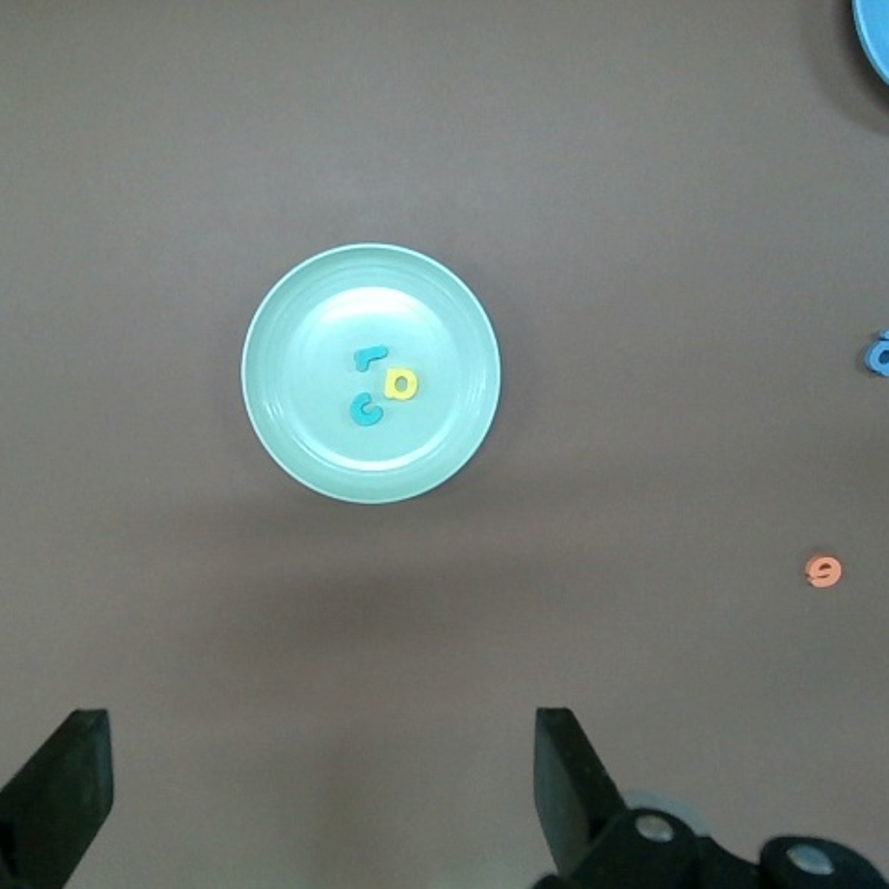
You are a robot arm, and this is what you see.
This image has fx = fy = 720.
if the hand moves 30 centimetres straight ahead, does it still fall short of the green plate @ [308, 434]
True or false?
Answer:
True
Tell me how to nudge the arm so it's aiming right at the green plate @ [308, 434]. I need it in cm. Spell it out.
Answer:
Four centimetres to the left, then four centimetres up
